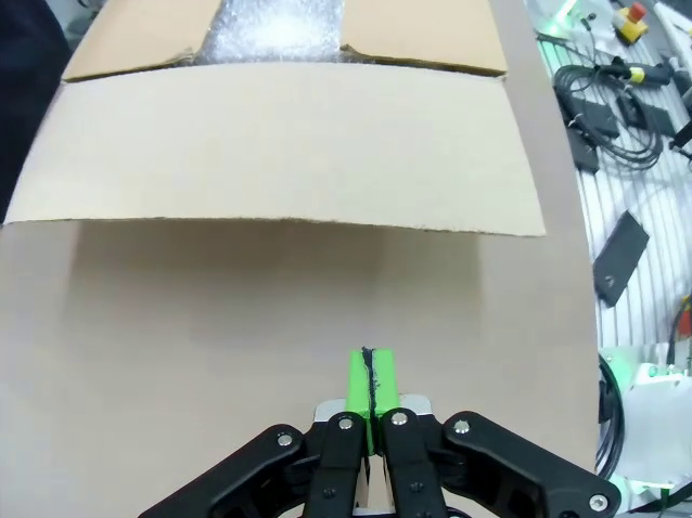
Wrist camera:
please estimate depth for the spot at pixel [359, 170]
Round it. 0.20 m
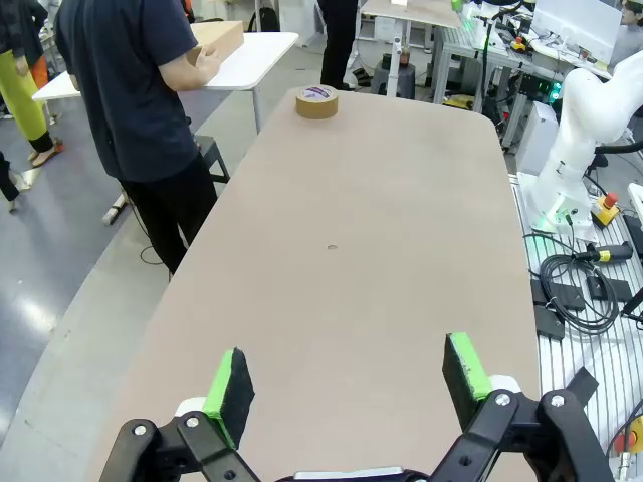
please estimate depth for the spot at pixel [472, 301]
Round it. 0.54 m
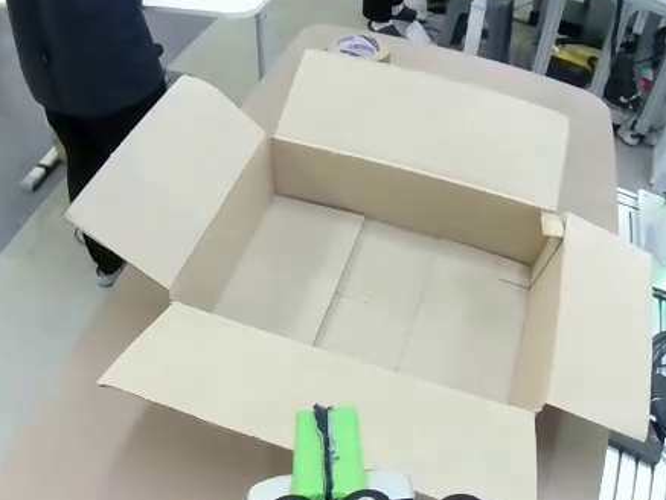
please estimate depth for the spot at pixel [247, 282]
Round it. 0.63 m
